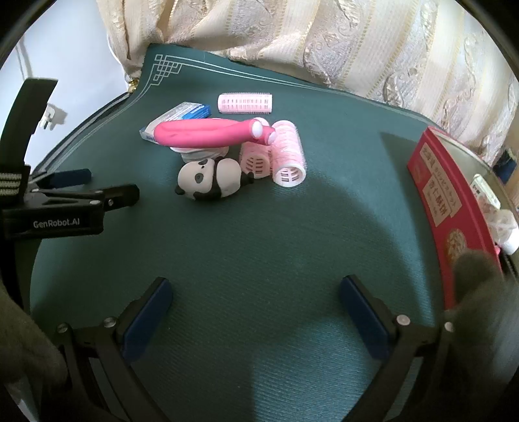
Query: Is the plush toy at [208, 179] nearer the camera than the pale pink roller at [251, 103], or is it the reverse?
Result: I'd say the plush toy.
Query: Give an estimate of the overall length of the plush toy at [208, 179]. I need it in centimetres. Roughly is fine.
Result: around 5 cm
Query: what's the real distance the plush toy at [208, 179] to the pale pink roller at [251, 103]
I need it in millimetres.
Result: Around 157 mm, point to point.
